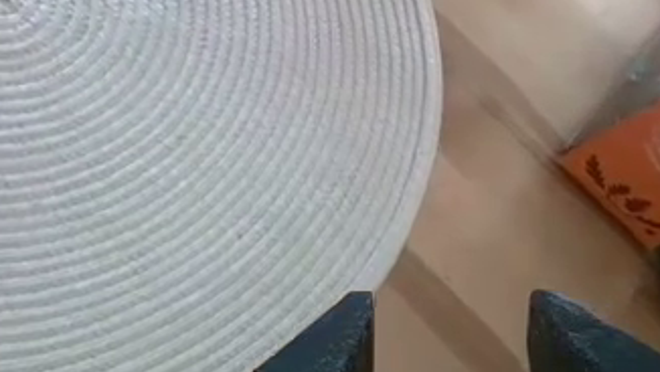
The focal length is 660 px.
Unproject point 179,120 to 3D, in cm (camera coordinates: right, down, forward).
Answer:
(-5.9, -2.6, 27.3)

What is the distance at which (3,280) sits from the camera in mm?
239

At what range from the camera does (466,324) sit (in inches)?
10.80

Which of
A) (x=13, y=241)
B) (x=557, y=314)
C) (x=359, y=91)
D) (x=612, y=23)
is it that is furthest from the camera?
(x=612, y=23)

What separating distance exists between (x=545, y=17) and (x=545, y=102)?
0.167 ft

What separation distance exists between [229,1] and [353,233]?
11.5 centimetres

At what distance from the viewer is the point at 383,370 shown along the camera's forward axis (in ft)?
0.854

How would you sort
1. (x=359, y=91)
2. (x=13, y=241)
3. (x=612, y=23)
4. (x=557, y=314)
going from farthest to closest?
1. (x=612, y=23)
2. (x=359, y=91)
3. (x=13, y=241)
4. (x=557, y=314)

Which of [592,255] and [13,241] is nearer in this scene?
[13,241]

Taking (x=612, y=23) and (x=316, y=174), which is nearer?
(x=316, y=174)

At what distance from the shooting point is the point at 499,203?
298 millimetres

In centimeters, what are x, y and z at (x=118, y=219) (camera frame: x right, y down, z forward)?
(-7.8, 1.3, 25.5)

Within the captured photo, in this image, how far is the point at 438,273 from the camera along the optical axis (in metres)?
0.279

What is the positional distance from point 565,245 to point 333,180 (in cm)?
11.4

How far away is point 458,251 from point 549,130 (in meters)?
0.084

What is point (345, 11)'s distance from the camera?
30.9 centimetres

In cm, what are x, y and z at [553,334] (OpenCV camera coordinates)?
(3.1, 2.0, 8.7)

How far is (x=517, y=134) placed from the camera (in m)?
0.313

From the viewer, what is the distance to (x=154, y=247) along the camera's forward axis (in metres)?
0.254

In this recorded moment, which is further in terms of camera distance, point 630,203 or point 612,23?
point 612,23

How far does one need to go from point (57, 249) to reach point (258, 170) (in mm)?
79

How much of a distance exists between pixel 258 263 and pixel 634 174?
15.8 centimetres

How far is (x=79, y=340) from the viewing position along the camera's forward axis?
238 millimetres
